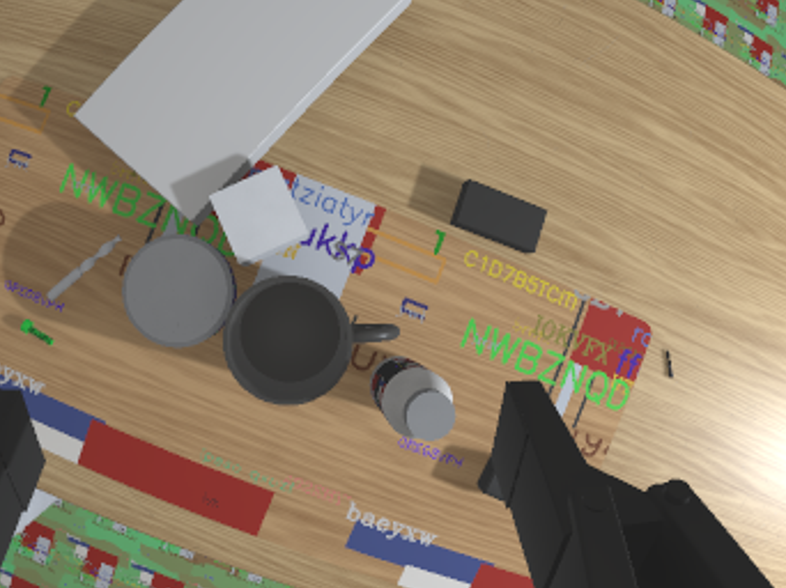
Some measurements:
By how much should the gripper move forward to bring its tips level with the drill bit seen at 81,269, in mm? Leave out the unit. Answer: 357
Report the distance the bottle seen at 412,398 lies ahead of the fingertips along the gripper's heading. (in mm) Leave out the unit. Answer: 208
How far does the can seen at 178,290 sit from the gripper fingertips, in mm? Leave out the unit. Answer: 369
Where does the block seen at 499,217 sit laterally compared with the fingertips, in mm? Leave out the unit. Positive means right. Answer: 162
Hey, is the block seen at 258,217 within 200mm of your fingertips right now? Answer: No
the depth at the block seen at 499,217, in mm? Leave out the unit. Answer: 497
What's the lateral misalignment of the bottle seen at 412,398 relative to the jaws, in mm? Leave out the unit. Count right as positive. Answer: 74
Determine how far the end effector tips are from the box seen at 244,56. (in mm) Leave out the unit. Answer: 413
